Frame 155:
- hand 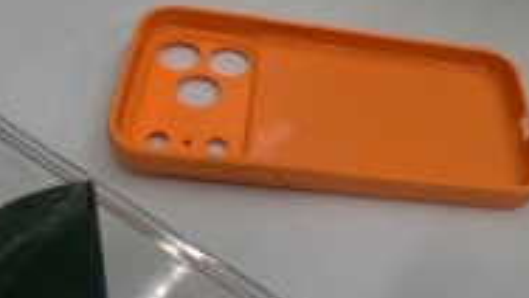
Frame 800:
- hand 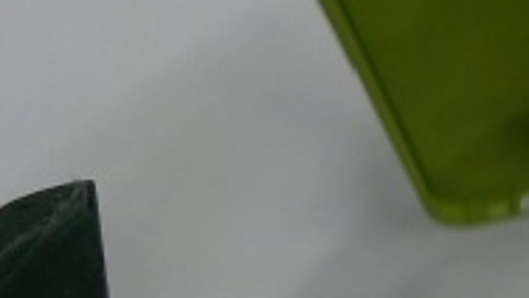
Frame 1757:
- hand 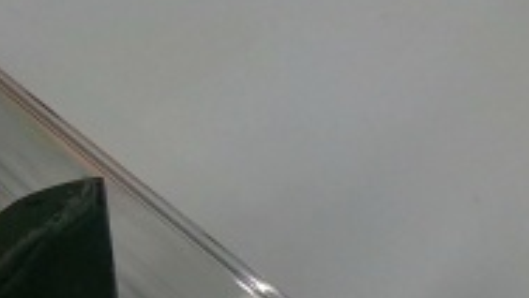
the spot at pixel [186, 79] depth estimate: 25.8 cm.
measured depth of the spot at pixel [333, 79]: 25.2 cm.
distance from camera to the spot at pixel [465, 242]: 20.0 cm.
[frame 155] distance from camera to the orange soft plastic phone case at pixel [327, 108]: 23.4 cm.
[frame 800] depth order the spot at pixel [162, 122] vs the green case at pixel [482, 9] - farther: The spot at pixel [162, 122].
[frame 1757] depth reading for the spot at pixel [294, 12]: 28.1 cm.
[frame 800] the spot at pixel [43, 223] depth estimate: 7.8 cm.
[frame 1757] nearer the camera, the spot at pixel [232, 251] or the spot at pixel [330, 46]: The spot at pixel [232, 251].
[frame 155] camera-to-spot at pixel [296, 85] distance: 24.1 cm.
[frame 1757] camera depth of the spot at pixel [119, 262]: 20.4 cm.
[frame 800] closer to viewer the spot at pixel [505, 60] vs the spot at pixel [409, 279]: The spot at pixel [505, 60].
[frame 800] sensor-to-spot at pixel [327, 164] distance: 26.4 cm.
